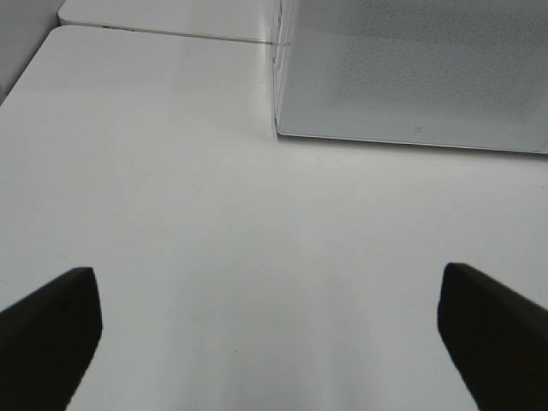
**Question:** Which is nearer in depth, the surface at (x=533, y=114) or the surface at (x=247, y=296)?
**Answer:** The surface at (x=247, y=296).

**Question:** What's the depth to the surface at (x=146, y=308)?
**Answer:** 37.8cm.

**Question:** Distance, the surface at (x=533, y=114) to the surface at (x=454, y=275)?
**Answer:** 48.7cm.

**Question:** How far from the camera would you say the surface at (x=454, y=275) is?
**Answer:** 11.3cm.

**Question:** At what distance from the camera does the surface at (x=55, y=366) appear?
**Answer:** 9.7cm.

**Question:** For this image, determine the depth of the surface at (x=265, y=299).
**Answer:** 39.5cm.

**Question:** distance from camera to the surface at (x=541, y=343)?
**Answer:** 8.1cm.

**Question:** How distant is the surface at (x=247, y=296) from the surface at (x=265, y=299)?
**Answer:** 1.7cm.

